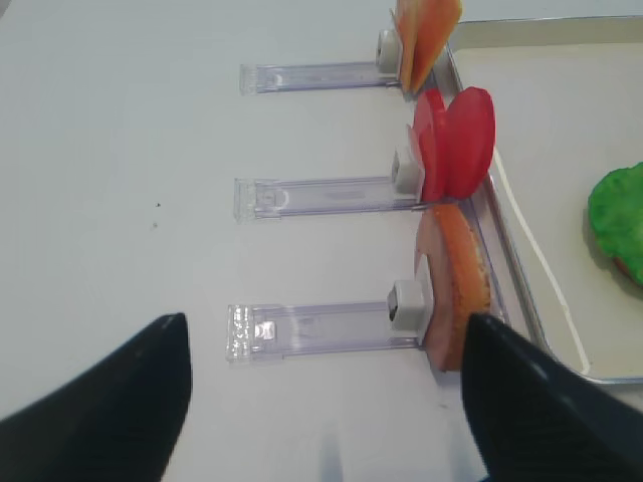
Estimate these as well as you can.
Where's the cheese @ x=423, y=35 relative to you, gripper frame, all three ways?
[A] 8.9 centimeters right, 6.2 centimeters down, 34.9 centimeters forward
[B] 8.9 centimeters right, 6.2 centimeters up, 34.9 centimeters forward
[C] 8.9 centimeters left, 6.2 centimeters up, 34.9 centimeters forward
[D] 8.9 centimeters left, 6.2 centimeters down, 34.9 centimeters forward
[B] 8.9 centimeters right, 6.2 centimeters up, 34.9 centimeters forward
